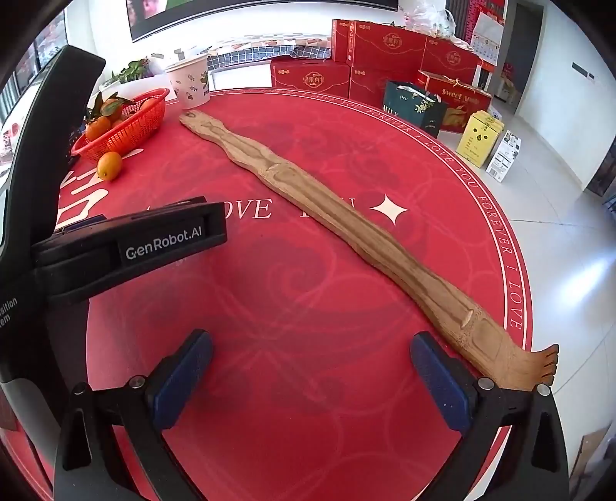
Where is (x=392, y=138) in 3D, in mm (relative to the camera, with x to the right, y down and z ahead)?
(86, -132, 215)

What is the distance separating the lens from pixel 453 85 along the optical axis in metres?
0.820

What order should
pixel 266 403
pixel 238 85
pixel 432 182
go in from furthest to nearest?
pixel 238 85
pixel 432 182
pixel 266 403

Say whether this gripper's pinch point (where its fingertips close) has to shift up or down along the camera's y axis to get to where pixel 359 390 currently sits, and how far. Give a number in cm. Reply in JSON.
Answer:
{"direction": "down", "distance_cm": 2.4}

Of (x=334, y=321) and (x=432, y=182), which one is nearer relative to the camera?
(x=334, y=321)

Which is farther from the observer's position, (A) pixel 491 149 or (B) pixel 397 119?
(A) pixel 491 149

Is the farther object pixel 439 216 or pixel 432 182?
pixel 432 182

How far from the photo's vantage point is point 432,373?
84mm

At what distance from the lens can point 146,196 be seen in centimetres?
17.2

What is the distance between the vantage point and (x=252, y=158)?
0.177 meters

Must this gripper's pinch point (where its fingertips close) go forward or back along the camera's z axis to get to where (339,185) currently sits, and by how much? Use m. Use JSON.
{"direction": "forward", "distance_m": 0.041}

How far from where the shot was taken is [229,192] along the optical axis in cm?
16.9

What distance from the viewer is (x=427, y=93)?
83.2cm

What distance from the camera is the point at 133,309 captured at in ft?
0.389

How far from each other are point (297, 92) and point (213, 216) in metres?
0.306

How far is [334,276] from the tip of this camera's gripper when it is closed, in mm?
32

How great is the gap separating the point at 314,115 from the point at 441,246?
207 millimetres

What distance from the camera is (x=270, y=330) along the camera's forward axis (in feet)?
0.380

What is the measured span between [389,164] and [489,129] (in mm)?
1081

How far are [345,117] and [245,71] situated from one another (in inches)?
53.61

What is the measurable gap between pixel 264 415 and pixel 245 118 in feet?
0.958

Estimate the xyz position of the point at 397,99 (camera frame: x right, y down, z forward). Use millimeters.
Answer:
(416, -781, 880)

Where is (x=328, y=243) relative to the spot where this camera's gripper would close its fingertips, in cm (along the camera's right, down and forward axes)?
(1.0, -4.8, 1.4)

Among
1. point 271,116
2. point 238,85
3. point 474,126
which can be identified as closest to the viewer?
point 271,116

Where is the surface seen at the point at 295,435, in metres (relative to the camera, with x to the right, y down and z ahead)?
(-0.007, 0.079, 0.089)

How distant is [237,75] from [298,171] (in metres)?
1.489

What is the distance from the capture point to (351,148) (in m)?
0.200
